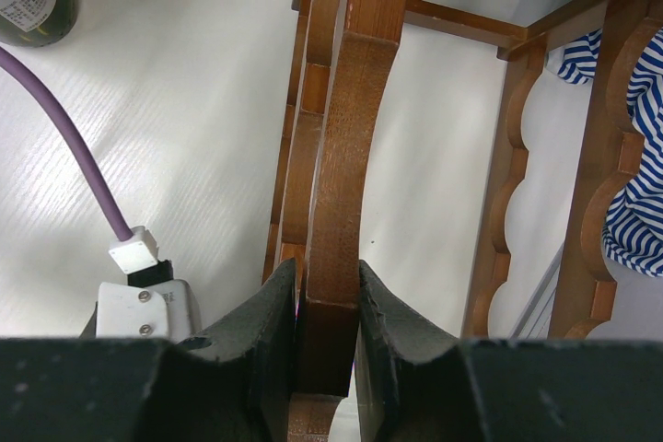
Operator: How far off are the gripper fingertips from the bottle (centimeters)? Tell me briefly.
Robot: The gap between the jaw tips and the bottle is about 27.5 cm.
